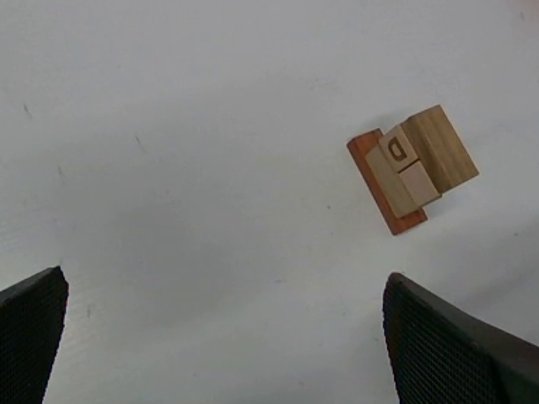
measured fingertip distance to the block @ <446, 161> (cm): 29.2
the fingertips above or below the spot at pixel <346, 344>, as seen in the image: above
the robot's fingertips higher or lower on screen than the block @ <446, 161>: lower
